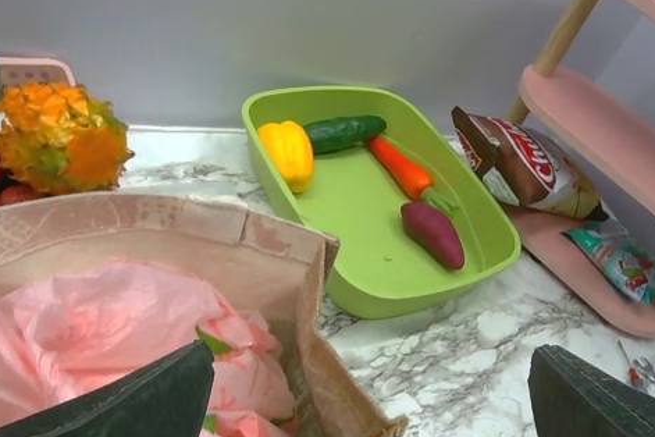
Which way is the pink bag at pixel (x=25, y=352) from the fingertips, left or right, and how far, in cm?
left 12.9 cm
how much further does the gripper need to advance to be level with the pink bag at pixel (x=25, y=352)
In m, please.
roughly 0.028 m
